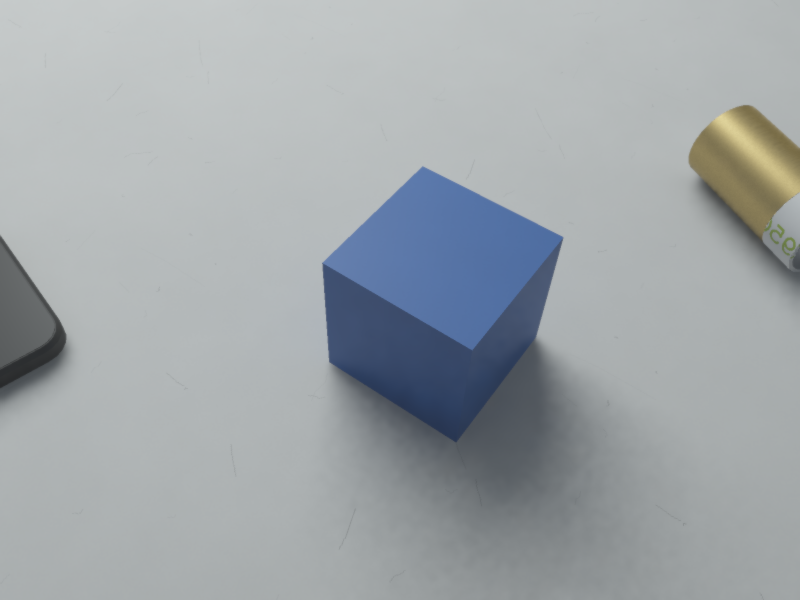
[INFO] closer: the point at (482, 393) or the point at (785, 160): The point at (482, 393).
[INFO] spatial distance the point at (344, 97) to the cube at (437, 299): 17 centimetres.
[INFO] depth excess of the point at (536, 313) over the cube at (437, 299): 4 centimetres.
